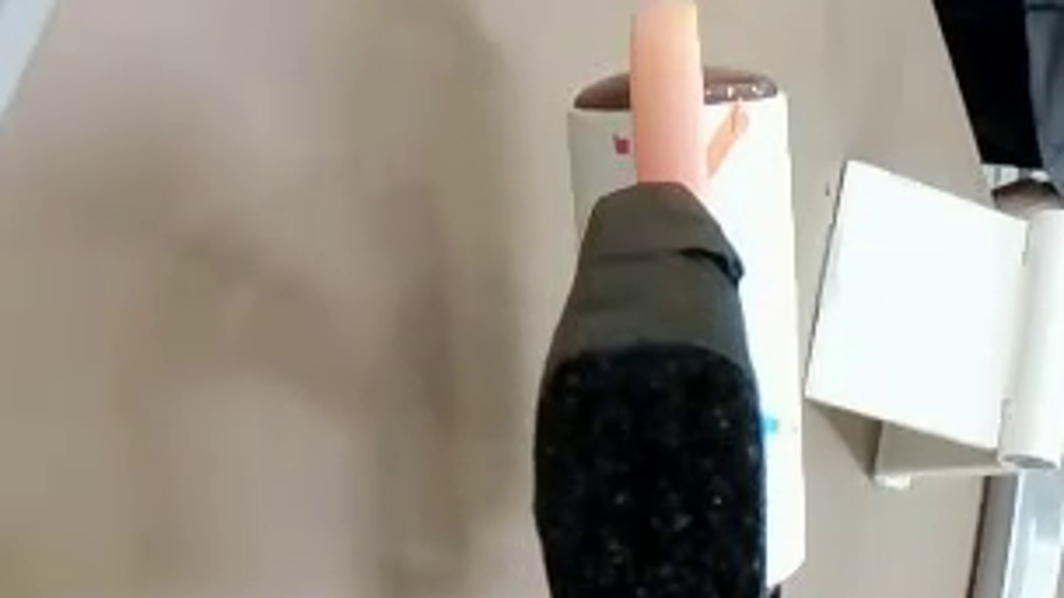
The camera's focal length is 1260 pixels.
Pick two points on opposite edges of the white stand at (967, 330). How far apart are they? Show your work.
True size ≈ 11.7 cm
Edges: (939, 473), (991, 212)
Size in pixels = √((991 - 939)² + (473 - 212)²) = 266 px
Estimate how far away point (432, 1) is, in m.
0.243
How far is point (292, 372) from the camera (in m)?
0.219
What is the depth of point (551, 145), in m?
0.291
